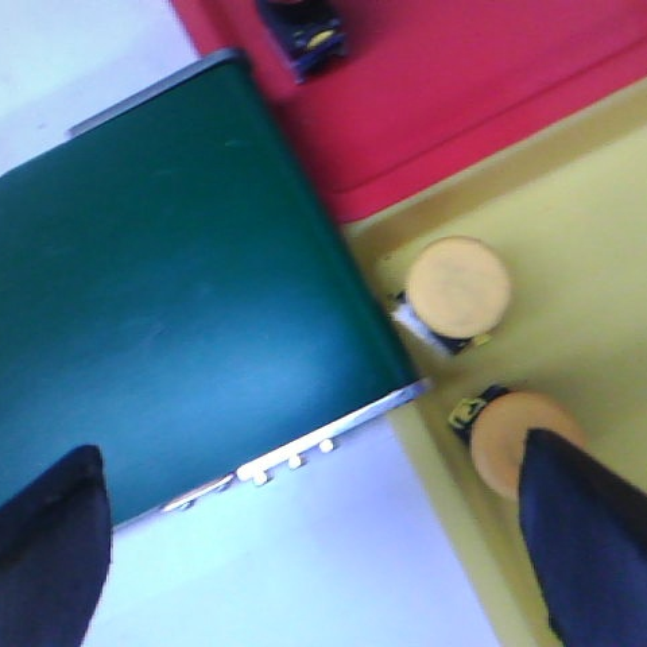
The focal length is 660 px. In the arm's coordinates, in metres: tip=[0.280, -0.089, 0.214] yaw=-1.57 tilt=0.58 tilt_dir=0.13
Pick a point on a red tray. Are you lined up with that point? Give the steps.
Red tray: at (444, 81)
Spot straight below the gripper: (362, 468)
Offset right in the image ≈ 0.049 m
Offset up in the image ≈ 0.188 m
Image right, in the arm's axes = (cos(yaw), sin(yaw)) = (cos(-1.57), sin(-1.57)) = (0.001, -1.000)
Image up, in the arm's axes = (-sin(yaw), cos(yaw)) = (1.000, 0.001)
Move = offset right × image right + offset up × image up = 0.049 × (0.001, -1.000) + 0.188 × (1.000, 0.001) = (0.188, -0.049) m
New position = tip + move = (0.280, -0.089) + (0.188, -0.049) = (0.468, -0.138) m
Distance to move = √(0.188² + (-0.049)²) = 0.194 m
Lined up (within 0.02 m)? 0.194 ≥ 0.02, so no
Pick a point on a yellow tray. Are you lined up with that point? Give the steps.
Yellow tray: at (609, 212)
Spot straight below the gripper: (362, 468)
Offset right in the image ≈ 0.122 m
Offset up in the image ≈ 0.116 m
Image right, in the arm's axes = (cos(yaw), sin(yaw)) = (cos(-1.57), sin(-1.57)) = (0.001, -1.000)
Image up, in the arm's axes = (-sin(yaw), cos(yaw)) = (1.000, 0.001)
Move = offset right × image right + offset up × image up = 0.122 × (0.001, -1.000) + 0.116 × (1.000, 0.001) = (0.116, -0.122) m
New position = tip + move = (0.280, -0.089) + (0.116, -0.122) = (0.396, -0.211) m
Distance to move = √(0.116² + (-0.122)²) = 0.168 m
Lined up (within 0.02 m)? 0.168 ≥ 0.02, so no
